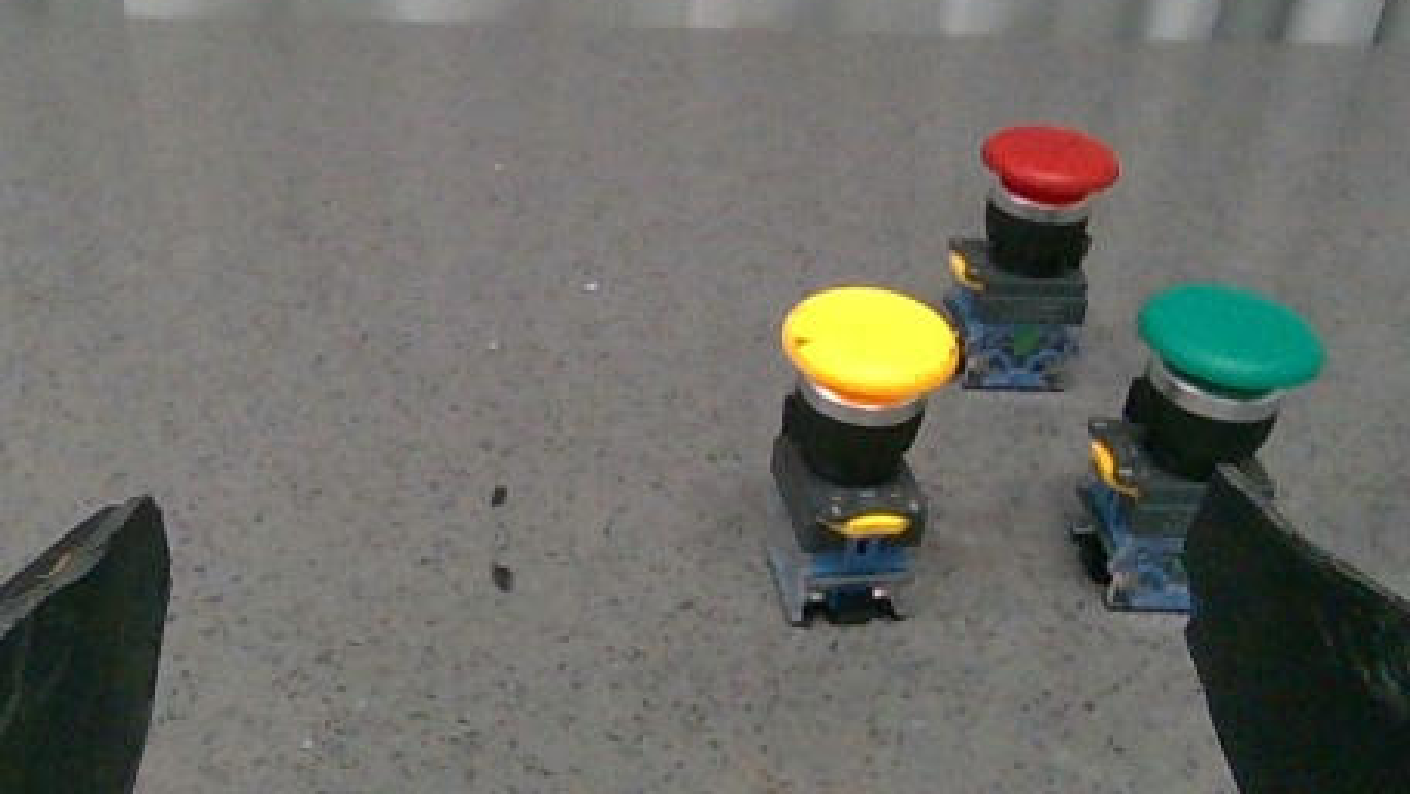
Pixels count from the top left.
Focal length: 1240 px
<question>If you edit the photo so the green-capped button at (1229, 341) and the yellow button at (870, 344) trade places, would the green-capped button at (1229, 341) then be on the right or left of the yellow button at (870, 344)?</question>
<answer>Left.</answer>
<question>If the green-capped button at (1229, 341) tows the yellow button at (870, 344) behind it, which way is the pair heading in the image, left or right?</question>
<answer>Right.</answer>
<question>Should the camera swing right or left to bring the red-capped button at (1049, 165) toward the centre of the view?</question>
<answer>Right.</answer>
